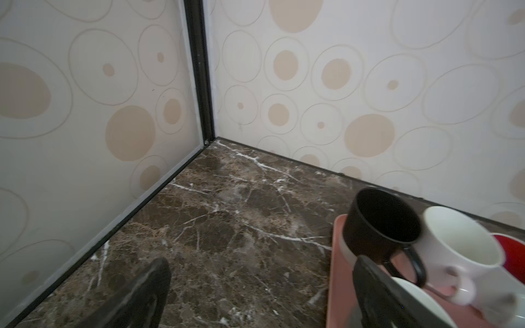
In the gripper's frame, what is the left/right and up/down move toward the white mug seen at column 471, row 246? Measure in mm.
290mm right; 121mm down

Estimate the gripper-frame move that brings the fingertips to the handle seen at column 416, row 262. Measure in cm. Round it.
19cm right; 11cm down; 8cm forward

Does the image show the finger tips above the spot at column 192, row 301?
yes

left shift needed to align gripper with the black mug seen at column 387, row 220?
no

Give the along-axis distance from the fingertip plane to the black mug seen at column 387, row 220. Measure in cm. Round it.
around 16cm

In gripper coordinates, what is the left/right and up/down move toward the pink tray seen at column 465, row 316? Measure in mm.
291mm right; 209mm down

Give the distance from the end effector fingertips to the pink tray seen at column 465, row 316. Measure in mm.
around 366mm

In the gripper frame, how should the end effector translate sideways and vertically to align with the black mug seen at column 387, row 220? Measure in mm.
198mm right; 115mm down

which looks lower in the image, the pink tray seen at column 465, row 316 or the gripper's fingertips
the pink tray seen at column 465, row 316

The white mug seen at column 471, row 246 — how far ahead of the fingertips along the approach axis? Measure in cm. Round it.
around 11cm

